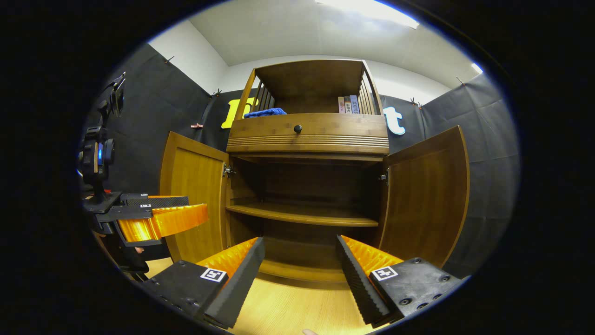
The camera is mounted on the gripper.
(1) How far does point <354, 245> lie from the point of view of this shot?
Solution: 11.5 centimetres, roughly.
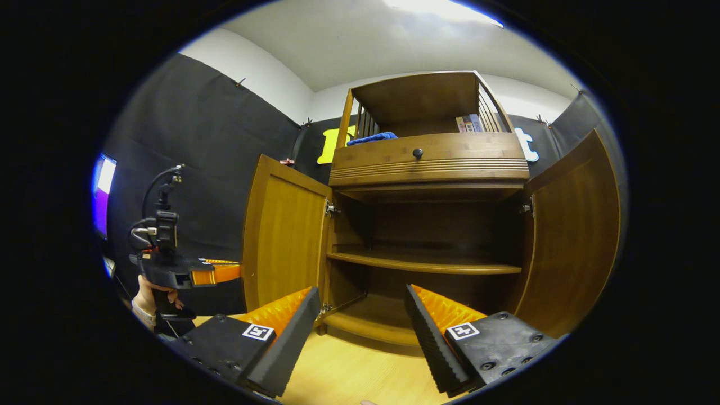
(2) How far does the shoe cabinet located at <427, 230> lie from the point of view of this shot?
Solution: 72.2 centimetres, roughly.
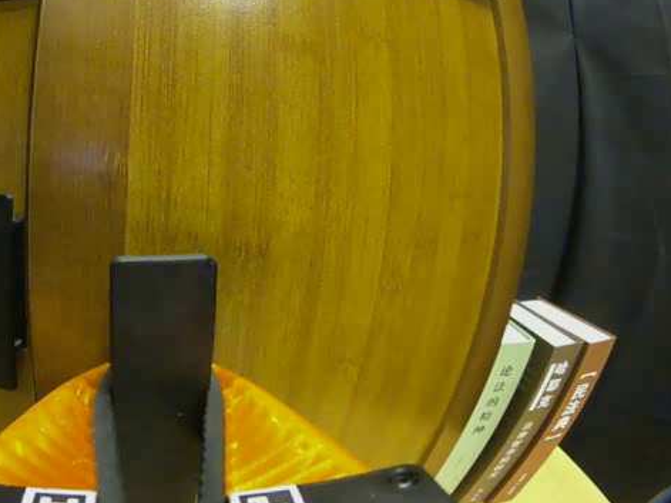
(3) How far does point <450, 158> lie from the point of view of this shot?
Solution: 22.0 centimetres, roughly.
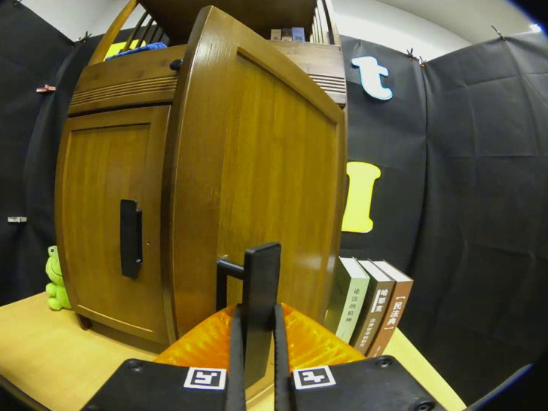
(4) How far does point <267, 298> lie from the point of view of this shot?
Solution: 12.4 centimetres, roughly.
